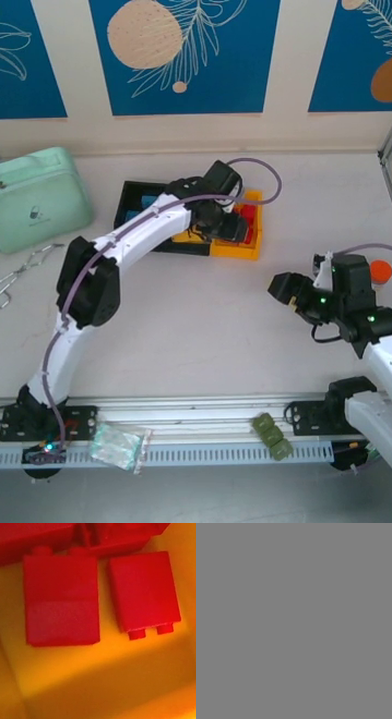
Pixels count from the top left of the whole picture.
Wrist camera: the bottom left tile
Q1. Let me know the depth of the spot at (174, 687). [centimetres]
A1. 18.5 centimetres

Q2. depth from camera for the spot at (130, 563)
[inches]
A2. 6.8 inches

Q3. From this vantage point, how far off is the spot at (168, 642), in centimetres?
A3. 18.7 centimetres

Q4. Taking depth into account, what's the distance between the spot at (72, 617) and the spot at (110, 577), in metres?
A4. 0.034 metres

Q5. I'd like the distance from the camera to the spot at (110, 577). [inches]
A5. 6.9 inches

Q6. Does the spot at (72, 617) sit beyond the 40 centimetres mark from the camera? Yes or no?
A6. No

